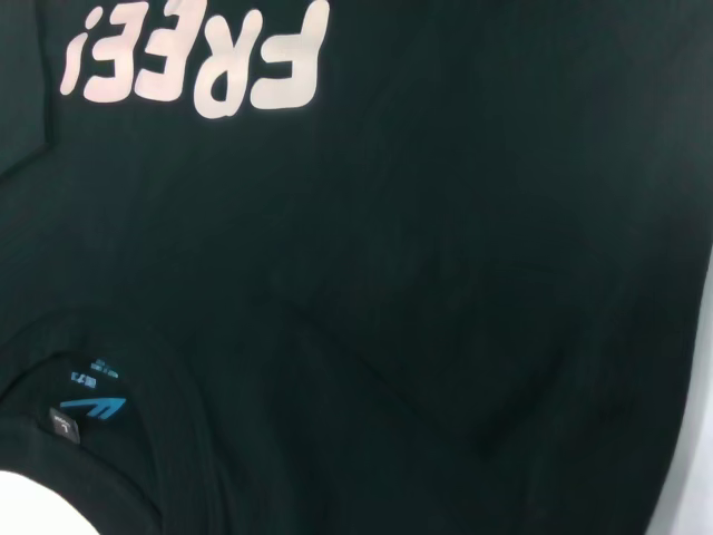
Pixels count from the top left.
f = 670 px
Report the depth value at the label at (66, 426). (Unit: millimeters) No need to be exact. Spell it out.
three hundred seven millimetres
